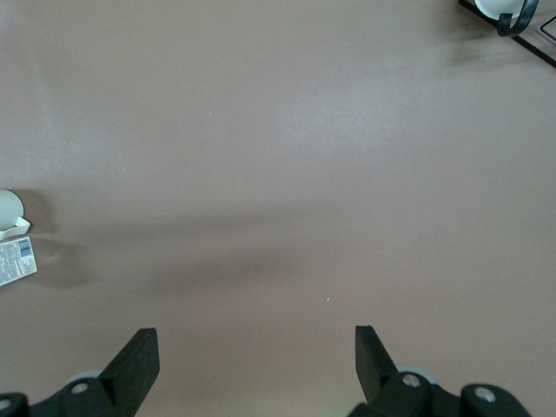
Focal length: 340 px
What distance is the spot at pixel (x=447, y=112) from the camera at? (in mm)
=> approximately 562 mm
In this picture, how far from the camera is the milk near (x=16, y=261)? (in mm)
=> approximately 616 mm
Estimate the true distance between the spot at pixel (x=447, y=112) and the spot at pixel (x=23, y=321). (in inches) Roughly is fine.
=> approximately 35 in
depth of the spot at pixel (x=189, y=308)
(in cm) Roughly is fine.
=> approximately 64 cm
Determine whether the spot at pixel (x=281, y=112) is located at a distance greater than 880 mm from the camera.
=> no
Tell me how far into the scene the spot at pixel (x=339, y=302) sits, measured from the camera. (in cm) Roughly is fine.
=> approximately 62 cm
